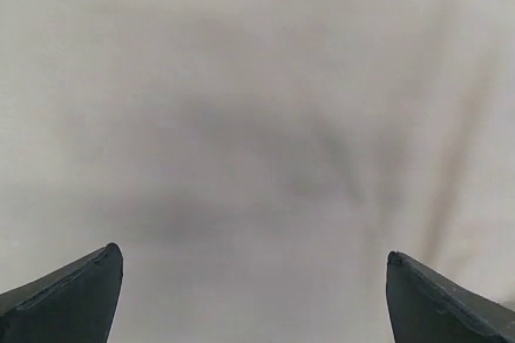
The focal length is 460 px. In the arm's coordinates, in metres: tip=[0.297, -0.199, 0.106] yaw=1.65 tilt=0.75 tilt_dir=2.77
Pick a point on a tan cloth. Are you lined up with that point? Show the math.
Tan cloth: at (263, 105)
Where the gripper would land if lowered vertically: (192, 203)
Gap right in the image ≈ 0.037 m
Gap up in the image ≈ 0.048 m
Image right, in the arm's axes = (cos(yaw), sin(yaw)) = (cos(1.65), sin(1.65)) = (-0.079, 0.997)
Image up, in the arm's axes = (-sin(yaw), cos(yaw)) = (-0.997, -0.079)
Move = gap right · image right + gap up · image up = 0.037 · (-0.079, 0.997) + 0.048 · (-0.997, -0.079) = (-0.051, 0.033) m
Goal = tip + move = (0.297, -0.199) + (-0.051, 0.033) = (0.246, -0.166) m
Distance to move = √((-0.051)² + 0.033²) = 0.061 m
Lined up (within 0.02 m)? 0.061 ≥ 0.02, so no
